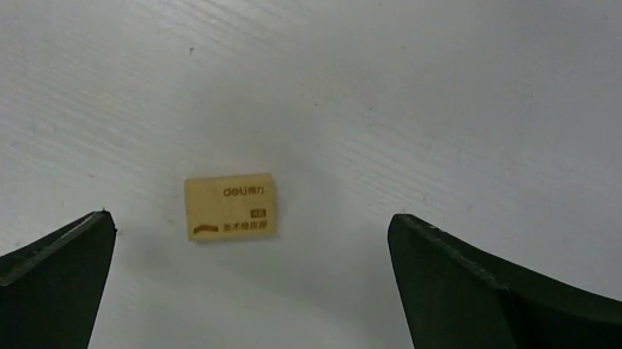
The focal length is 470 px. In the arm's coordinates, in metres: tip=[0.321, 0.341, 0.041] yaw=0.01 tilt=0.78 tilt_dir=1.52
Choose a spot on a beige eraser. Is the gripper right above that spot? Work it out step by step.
Beige eraser: at (226, 207)
Spot straight below the gripper: (245, 211)
Offset right in the image ≈ -0.007 m
Offset up in the image ≈ 0.002 m
Image right, in the arm's axes = (cos(yaw), sin(yaw)) = (cos(0.01), sin(0.01)) = (1.000, 0.010)
Image up, in the arm's axes = (-sin(yaw), cos(yaw)) = (-0.010, 1.000)
Move = offset right × image right + offset up × image up = -0.007 × (1.000, 0.010) + 0.002 × (-0.010, 1.000) = (-0.007, 0.002) m
Goal = tip + move = (0.321, 0.341) + (-0.007, 0.002) = (0.314, 0.343) m
Length of the move = √((-0.007)² + 0.002²) = 0.007 m
Lined up (within 0.02 m)? 0.007 < 0.02, so yes
